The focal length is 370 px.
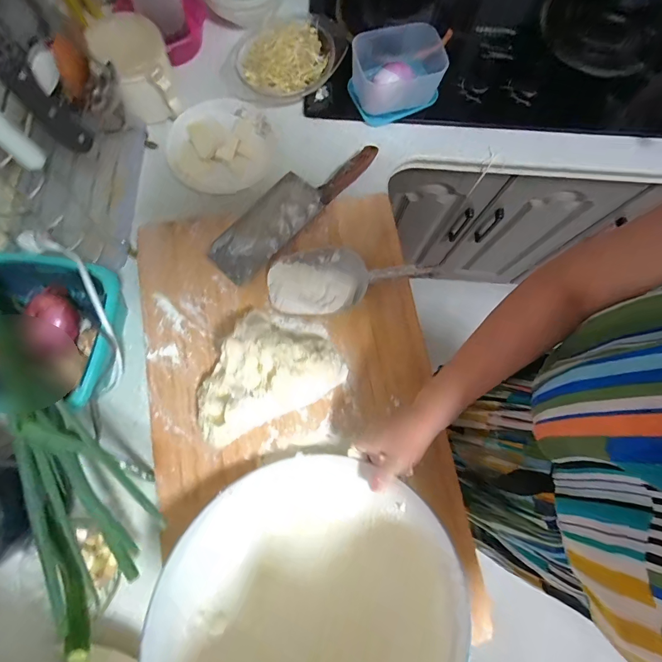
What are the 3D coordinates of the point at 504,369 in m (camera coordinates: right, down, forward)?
(0.172, 0.038, 0.363)

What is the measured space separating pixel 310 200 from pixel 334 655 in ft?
1.987

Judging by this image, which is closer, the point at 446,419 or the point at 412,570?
the point at 446,419

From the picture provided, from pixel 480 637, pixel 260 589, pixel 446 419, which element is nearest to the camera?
pixel 446 419

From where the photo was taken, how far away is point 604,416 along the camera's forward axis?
10.00 inches

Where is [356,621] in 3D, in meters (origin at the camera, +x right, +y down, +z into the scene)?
(0.031, 0.348, 0.439)

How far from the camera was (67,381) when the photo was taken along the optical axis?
50.3 centimetres

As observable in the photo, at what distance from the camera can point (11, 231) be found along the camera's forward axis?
1.677 feet

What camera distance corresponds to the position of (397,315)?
536 millimetres

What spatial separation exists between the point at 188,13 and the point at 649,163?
0.894 metres

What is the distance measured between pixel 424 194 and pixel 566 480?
68.3 centimetres

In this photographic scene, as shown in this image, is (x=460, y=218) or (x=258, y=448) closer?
(x=258, y=448)

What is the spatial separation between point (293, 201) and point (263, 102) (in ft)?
0.692

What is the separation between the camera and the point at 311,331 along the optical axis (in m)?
0.545

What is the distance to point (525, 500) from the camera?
16.69 inches

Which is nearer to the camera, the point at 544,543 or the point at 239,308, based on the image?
the point at 544,543

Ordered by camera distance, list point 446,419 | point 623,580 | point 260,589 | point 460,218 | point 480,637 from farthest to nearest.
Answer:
point 460,218 → point 480,637 → point 260,589 → point 446,419 → point 623,580

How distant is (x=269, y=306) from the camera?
54.8 cm

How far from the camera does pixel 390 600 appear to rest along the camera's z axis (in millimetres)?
456

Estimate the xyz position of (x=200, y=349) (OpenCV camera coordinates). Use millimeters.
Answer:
(-192, 27, 540)

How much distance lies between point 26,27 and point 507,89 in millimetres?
728

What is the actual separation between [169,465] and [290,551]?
0.661ft

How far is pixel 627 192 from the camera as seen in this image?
0.796 metres
